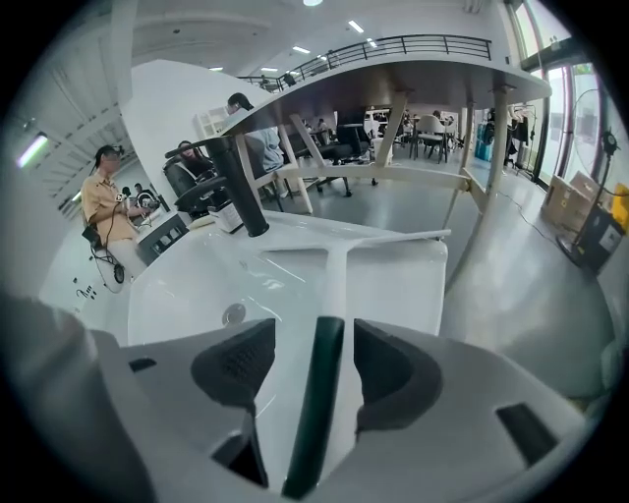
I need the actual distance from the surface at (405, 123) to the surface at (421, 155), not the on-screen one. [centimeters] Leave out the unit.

152

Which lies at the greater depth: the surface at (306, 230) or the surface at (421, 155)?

surface at (421, 155)

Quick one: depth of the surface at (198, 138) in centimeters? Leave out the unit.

210

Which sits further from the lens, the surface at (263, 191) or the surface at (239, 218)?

surface at (263, 191)

